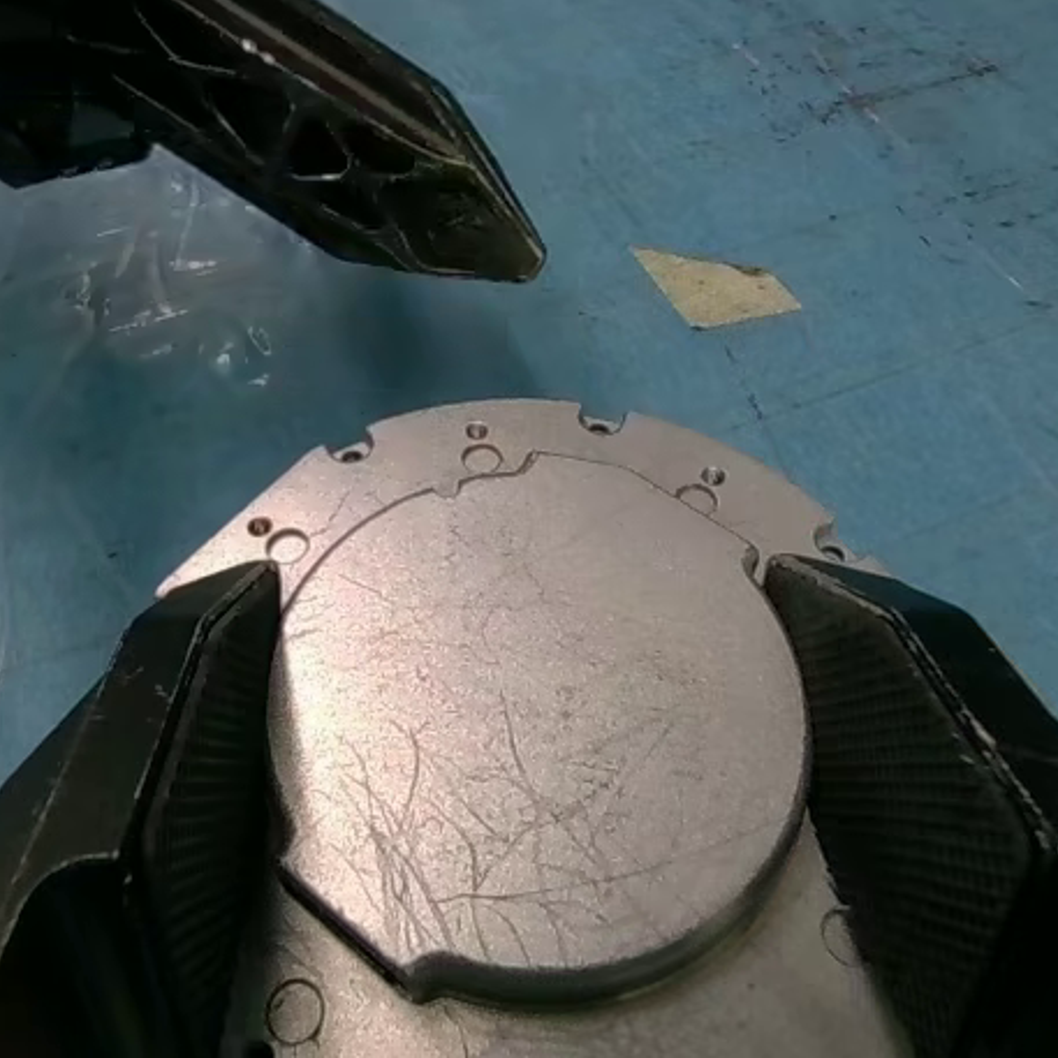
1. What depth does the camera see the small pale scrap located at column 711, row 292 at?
Depth: 7.4 inches.
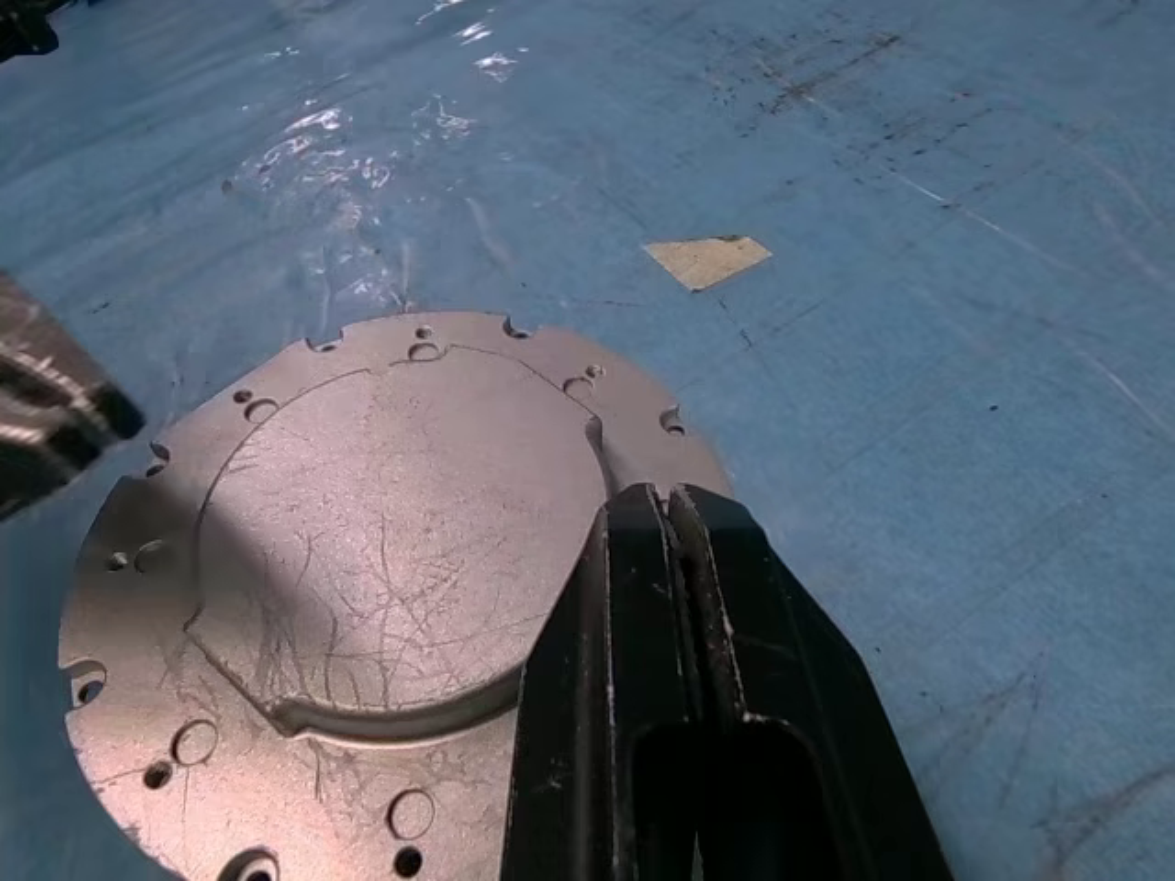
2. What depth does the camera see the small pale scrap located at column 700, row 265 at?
Depth: 7.7 inches.
